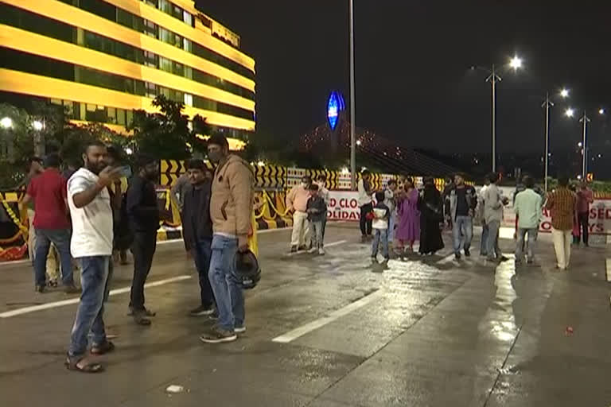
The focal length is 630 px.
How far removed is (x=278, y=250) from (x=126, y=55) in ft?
200

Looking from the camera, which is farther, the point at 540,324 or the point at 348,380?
the point at 540,324

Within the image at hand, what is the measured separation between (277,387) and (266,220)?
15.5 metres

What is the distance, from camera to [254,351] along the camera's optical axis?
5773 millimetres

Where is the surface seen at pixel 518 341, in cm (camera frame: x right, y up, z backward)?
(217, -141, -640)

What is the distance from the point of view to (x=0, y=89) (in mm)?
52688

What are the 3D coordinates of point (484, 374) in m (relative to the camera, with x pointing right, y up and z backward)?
(1.50, -1.44, -5.27)

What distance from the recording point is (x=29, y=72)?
55750 mm

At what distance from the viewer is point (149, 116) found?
58.4 metres

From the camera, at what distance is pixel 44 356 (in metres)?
5.56

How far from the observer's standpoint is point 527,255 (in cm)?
1272

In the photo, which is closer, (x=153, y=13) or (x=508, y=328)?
(x=508, y=328)

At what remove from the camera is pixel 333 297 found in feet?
28.1

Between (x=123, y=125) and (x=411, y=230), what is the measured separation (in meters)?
59.1

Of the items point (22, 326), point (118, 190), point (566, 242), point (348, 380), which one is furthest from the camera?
point (566, 242)

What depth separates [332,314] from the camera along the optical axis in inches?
295

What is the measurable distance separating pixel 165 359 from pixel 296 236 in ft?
26.8

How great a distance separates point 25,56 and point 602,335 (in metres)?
57.8

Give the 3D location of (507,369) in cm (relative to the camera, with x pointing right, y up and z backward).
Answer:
(175, -144, -545)

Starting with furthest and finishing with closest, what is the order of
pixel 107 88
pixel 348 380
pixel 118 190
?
1. pixel 107 88
2. pixel 118 190
3. pixel 348 380

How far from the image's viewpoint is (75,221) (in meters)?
5.17

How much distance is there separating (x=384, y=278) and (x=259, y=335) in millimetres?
4316

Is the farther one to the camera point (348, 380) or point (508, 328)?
point (508, 328)
